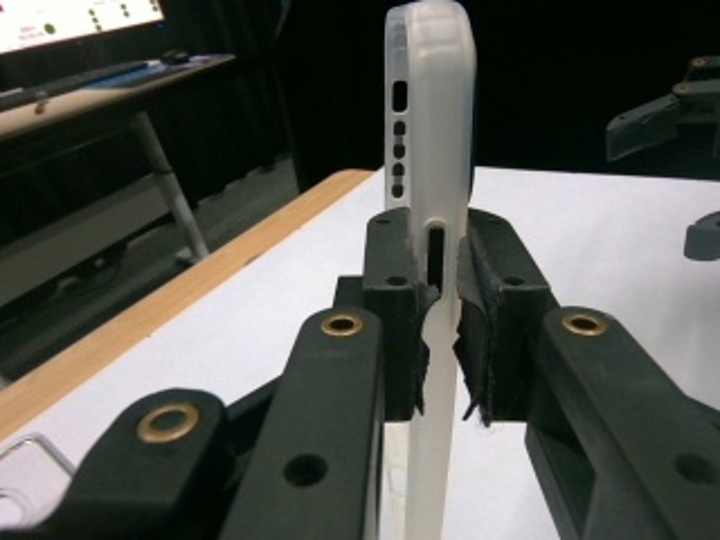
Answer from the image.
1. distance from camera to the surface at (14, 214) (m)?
1.653 m.
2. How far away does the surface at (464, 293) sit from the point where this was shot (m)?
0.091 m.
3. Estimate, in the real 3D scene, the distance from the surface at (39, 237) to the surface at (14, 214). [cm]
18.5 cm.
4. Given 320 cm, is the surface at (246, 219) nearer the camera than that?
Yes.
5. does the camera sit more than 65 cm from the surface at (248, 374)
No.
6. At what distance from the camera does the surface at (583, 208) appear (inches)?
18.8 in.
